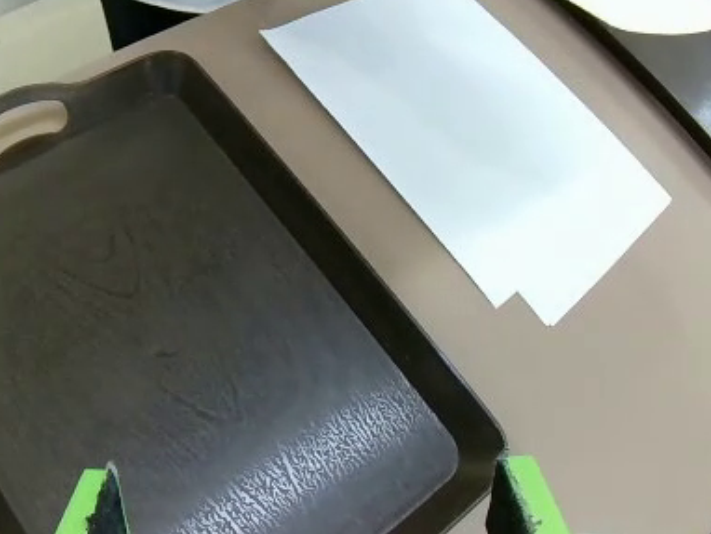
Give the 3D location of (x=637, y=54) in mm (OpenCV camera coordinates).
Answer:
(315, -230, 675)

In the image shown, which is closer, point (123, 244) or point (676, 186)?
point (123, 244)

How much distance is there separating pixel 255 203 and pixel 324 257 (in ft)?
0.207

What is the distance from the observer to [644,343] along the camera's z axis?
0.513 metres

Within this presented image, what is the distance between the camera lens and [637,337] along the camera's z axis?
51.3 centimetres

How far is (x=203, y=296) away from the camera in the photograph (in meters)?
0.427

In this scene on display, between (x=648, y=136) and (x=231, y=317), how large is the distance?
1.486ft

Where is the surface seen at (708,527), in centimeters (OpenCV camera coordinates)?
(28.5, 20.2, 45.7)

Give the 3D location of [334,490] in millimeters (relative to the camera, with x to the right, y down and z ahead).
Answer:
(-11, 136, 395)

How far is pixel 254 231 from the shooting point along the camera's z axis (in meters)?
0.457

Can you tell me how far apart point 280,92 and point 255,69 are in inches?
1.15

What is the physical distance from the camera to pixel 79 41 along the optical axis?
63.28 inches

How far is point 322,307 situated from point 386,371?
59mm

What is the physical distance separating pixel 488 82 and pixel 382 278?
253 mm

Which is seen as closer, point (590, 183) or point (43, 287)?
point (43, 287)

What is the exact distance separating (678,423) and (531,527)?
44.7cm

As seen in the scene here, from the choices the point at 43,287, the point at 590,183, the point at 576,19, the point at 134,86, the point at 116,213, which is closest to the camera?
the point at 43,287

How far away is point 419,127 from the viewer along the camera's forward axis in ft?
1.784

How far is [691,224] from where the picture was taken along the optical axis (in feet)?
1.933

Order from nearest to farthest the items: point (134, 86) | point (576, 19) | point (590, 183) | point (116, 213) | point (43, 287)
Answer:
point (43, 287) < point (116, 213) < point (134, 86) < point (590, 183) < point (576, 19)

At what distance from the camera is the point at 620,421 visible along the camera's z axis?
47.6cm

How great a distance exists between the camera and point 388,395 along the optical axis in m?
0.430

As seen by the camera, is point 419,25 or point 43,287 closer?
point 43,287
